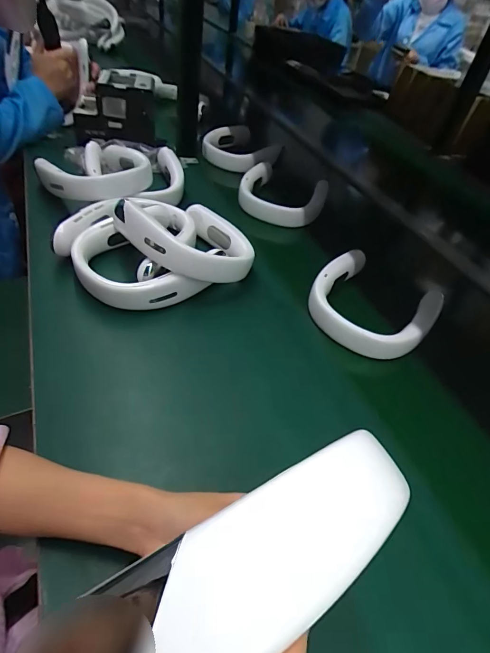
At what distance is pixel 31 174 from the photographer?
75.3 cm

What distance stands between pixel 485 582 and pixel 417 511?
9.3 centimetres

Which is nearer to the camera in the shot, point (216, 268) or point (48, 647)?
point (48, 647)

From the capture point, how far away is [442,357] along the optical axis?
173.7cm

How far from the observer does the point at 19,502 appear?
0.311m

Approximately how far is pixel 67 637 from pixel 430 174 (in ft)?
5.273

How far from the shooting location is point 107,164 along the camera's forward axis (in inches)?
31.74

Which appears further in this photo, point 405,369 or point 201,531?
point 405,369

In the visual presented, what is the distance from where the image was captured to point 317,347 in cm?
59.7

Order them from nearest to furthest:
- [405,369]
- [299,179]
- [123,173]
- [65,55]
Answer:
[405,369] → [123,173] → [65,55] → [299,179]

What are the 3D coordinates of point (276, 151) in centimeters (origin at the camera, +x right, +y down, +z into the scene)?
(8.3, -46.3, 99.3)

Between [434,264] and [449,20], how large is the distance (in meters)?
1.235

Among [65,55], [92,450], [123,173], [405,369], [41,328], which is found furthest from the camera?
[65,55]

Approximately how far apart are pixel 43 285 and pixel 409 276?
1.750m

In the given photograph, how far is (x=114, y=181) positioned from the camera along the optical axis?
64.6cm

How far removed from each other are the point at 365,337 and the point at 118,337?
13.63 inches

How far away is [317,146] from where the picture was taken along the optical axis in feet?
4.062

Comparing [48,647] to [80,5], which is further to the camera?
[80,5]

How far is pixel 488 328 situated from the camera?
1.618 meters

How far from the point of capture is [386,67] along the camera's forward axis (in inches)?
77.50

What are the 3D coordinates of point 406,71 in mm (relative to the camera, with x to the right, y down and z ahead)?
(631, -997, 1472)

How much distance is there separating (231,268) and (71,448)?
306 millimetres

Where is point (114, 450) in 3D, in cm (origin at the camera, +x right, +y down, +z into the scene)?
(-14.1, 13.4, 40.6)
